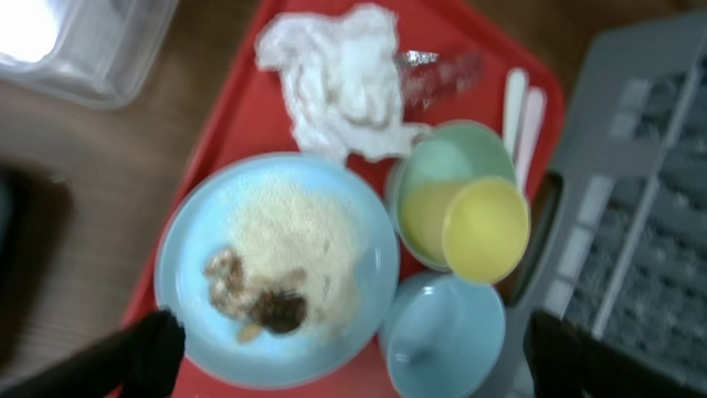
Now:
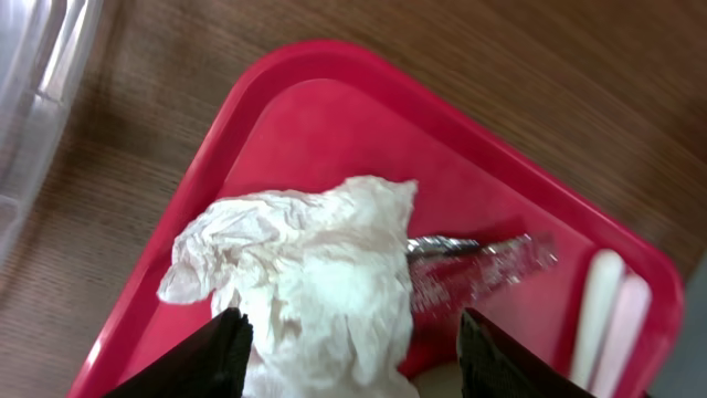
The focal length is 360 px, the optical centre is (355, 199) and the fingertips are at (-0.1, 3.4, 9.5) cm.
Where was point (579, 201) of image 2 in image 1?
[496, 29]
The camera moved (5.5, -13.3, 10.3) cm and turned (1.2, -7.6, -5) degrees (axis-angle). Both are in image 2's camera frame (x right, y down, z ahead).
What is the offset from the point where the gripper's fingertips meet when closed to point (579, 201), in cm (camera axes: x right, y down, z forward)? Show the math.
Same point in image 1: (496, 29)
Lens distortion: small
With the camera's turn undone = (496, 29) rotated by (-1.2, 7.6, 5) degrees = (568, 43)
Disparity in y = 43 - 201 = -158 px
Pixels from centre = 43 - 199 = -156 px
Depth = (focal length * move down - pixels from centre * move ahead) / disparity = (360 * (-13.3) - (-156) * 10.3) / (-158) = (-4788 - (-1606.8)) / (-158) = -3181.2 / (-158) = 20.1 cm
Right of the camera ~ 12.7 cm
Down from the camera ~ 0.1 cm
Offset = (right, down, depth) - fingertips = (12.7, 0.1, 20.1) - (-0.1, 3.4, 9.5) = (12.8, -3.3, 10.6) cm
Between the fingers? no
